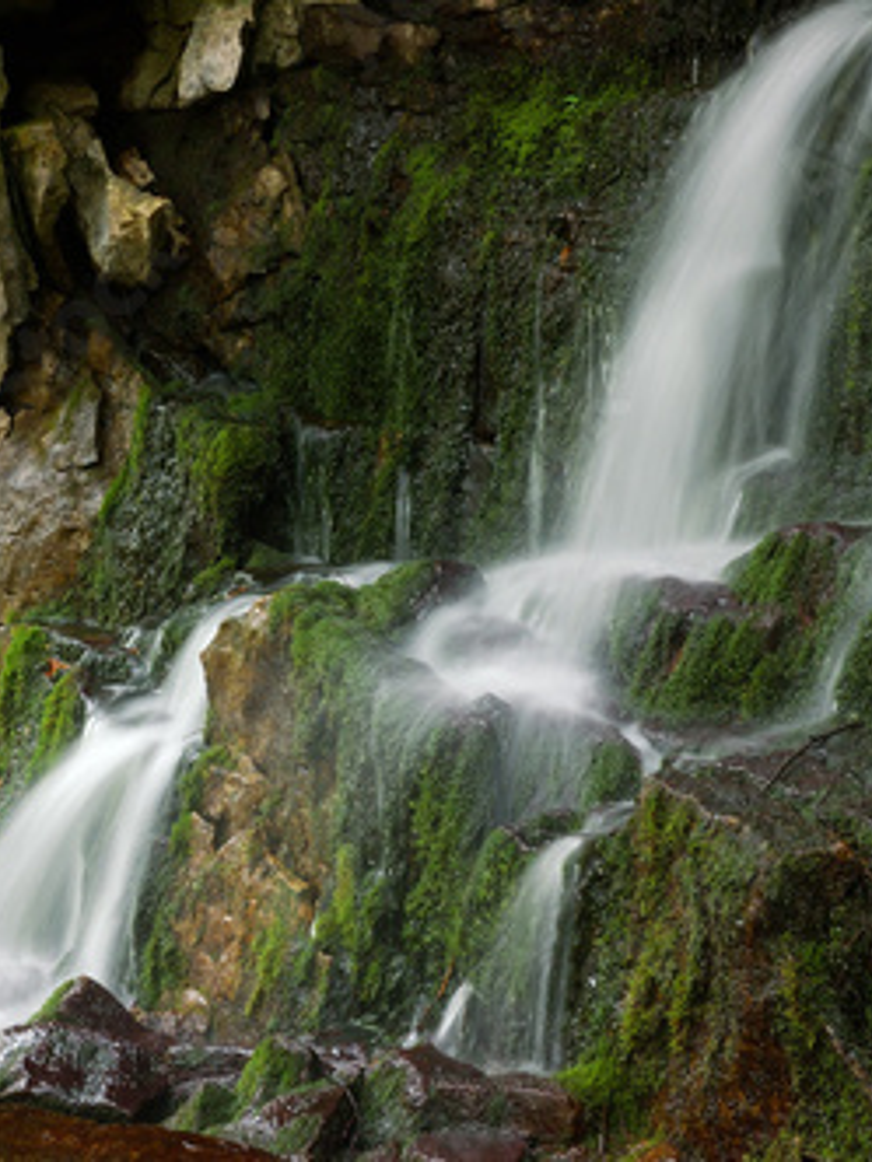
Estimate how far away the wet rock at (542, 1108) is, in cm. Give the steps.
Edges: (492, 1078), (579, 1131)
Real size ≈ 36.1 cm
Size in the image = √((579 − 492)² + (1131 − 1078)²) = 102 px
Focal length ≈ 1530 px
Distance from the camera = focal length × real size / size in the image = 1530 × 36.1 / 102 = 541.5 cm
